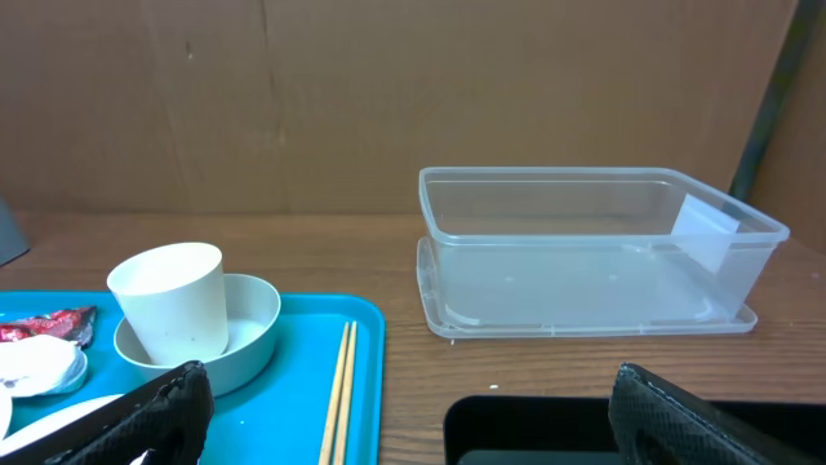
Report the distance the bowl near <253, 299> lies ahead of the fingertips along the gripper's heading. 24.7cm
tcp to the cup near <194, 333> along the approach axis, how far 17.5cm
Side offset from my fingertips to the cup near <194, 333>? 16.0cm left
How far should the hand move laterally to line up with the bowl near <253, 299>? 14.3cm left
